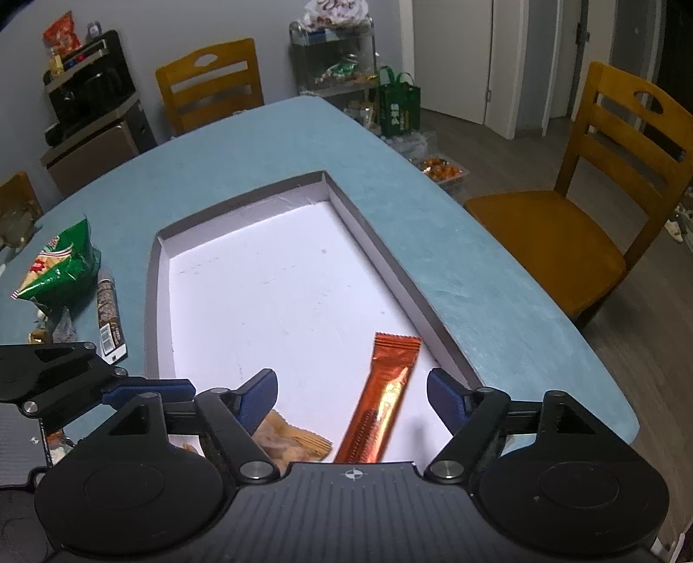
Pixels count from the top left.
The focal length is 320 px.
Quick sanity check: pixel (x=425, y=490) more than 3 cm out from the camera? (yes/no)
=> yes
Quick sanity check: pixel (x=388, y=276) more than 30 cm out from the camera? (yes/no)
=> no
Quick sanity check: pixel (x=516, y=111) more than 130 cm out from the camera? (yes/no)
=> yes
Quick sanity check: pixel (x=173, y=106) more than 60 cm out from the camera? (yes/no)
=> yes
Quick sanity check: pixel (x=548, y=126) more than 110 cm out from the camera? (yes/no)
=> yes
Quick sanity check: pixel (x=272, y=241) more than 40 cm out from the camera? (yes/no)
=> no
